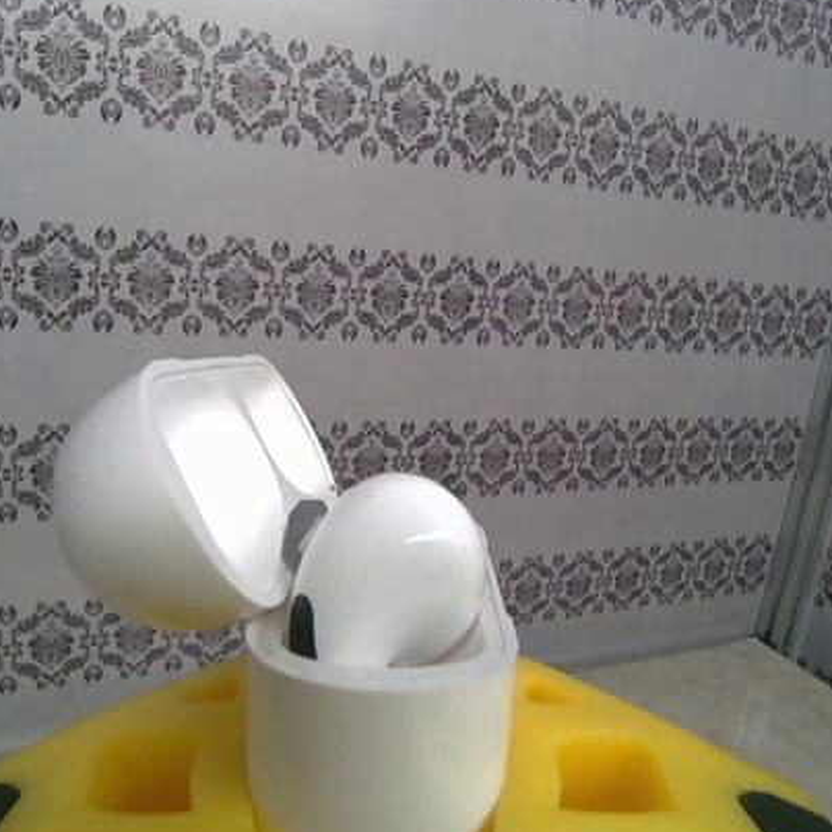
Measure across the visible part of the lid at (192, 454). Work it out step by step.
Actual span ≈ 2.5 cm
Edges: (190, 361), (198, 625)
Apparent span = √((198 − 190)² + (625 − 361)²) = 264 px
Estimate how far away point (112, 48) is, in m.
0.503
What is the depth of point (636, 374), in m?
0.745
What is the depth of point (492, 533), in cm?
72.7
